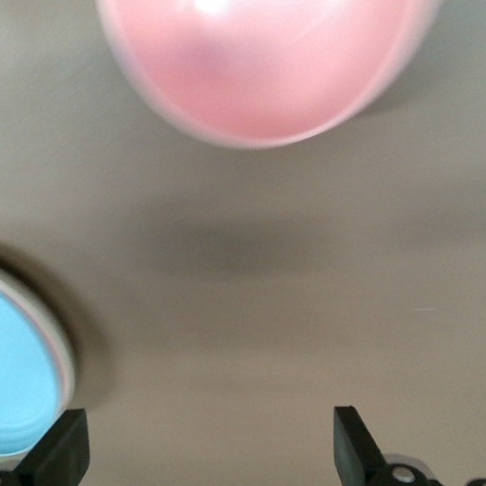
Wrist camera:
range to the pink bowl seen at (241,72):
23cm.
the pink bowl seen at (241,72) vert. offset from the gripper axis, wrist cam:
Up 15cm.
